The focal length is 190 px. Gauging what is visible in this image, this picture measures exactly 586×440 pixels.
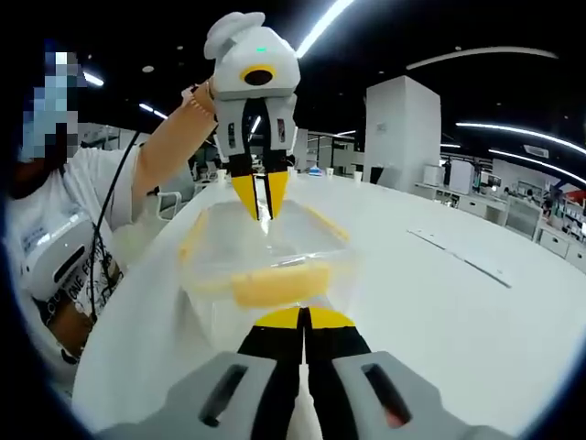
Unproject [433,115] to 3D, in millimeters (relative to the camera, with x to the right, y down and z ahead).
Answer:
(2301, -1934, 2464)

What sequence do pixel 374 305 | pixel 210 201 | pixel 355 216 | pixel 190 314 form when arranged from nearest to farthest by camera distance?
pixel 190 314
pixel 374 305
pixel 355 216
pixel 210 201

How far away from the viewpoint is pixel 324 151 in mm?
5504

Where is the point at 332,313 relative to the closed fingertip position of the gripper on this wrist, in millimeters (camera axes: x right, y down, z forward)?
(4, -6, -29)

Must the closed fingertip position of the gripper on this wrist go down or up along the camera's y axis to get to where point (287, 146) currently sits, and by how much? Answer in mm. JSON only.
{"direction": "up", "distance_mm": 129}

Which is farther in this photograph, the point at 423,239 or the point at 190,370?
the point at 423,239

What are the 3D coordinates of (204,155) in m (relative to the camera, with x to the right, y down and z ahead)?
(-2.558, -1.752, 4.272)

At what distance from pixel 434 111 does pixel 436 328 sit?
3.838 m

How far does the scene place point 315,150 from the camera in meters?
5.543

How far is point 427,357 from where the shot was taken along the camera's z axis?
0.368 ft

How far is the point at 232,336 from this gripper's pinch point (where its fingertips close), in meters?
0.087

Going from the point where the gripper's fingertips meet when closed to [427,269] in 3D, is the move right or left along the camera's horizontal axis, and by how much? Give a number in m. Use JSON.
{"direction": "right", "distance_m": 0.184}

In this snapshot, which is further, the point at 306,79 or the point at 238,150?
the point at 306,79

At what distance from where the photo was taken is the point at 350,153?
17.152 ft

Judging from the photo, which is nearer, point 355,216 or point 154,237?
point 154,237

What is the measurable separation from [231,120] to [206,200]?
586 mm

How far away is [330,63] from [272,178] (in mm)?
3517

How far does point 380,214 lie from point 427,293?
39.4 centimetres

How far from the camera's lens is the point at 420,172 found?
2.654m

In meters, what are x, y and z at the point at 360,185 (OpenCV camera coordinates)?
(0.387, -0.263, 1.282)

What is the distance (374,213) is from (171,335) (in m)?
0.576

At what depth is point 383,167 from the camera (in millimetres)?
2733

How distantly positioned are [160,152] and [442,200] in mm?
3381

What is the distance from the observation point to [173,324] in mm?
136

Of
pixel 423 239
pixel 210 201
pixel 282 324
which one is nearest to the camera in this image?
pixel 282 324

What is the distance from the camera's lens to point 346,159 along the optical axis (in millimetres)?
5308

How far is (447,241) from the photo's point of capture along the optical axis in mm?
362
